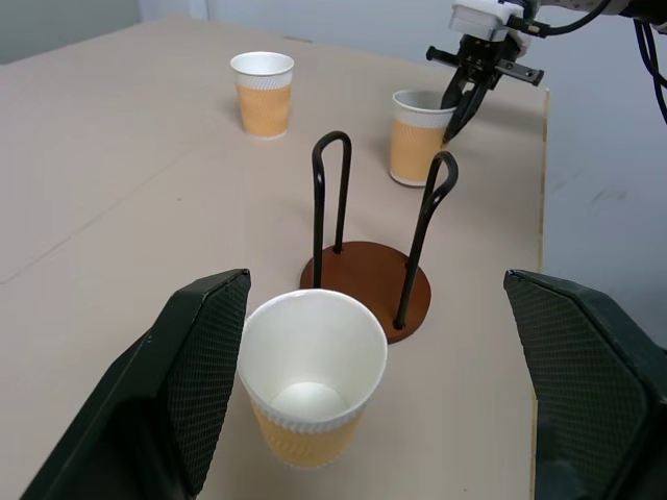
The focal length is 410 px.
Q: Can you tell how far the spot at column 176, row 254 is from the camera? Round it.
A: It's 35 cm away.
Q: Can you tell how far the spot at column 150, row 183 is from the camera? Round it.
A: It's 42 cm away.
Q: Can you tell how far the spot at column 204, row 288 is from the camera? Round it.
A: It's 8 cm away.
